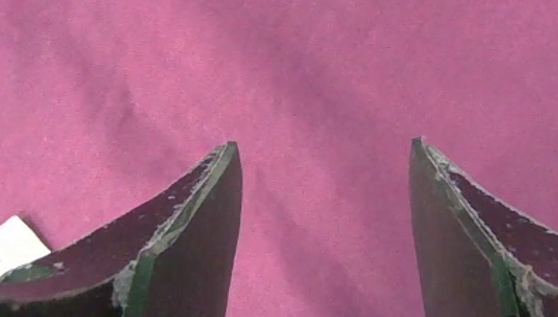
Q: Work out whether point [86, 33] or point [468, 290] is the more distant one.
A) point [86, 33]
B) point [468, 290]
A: A
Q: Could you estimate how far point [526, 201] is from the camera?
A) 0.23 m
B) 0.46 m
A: A
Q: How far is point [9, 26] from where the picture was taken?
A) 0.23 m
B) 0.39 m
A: A
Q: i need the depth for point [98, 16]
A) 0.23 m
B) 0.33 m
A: A
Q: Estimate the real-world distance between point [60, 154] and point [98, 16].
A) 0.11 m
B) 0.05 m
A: B
